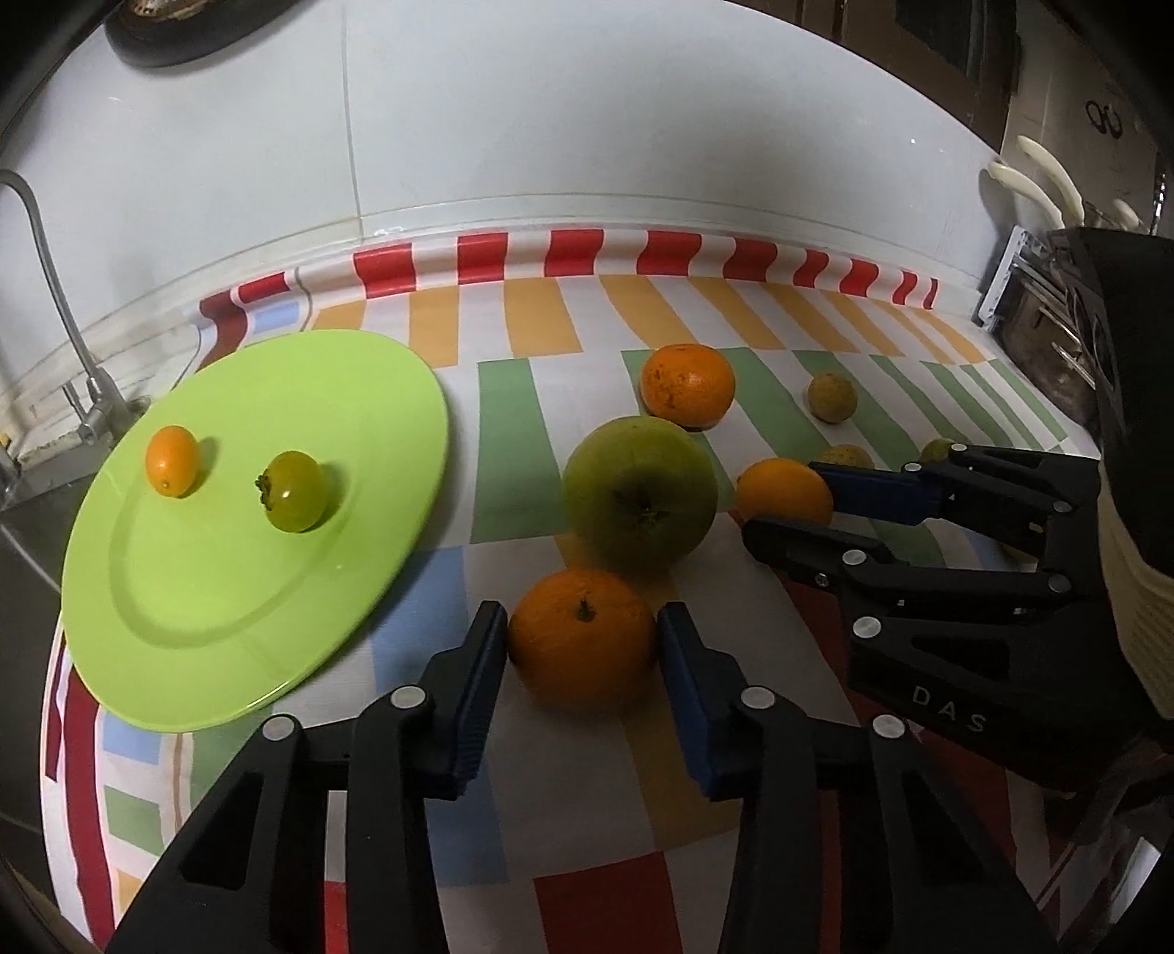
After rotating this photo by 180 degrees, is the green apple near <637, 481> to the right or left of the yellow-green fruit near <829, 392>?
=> right
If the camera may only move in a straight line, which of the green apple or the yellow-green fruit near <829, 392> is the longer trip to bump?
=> the yellow-green fruit
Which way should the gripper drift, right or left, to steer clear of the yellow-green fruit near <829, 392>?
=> left
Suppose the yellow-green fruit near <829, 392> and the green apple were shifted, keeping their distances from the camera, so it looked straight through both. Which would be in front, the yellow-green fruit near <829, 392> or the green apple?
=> the green apple
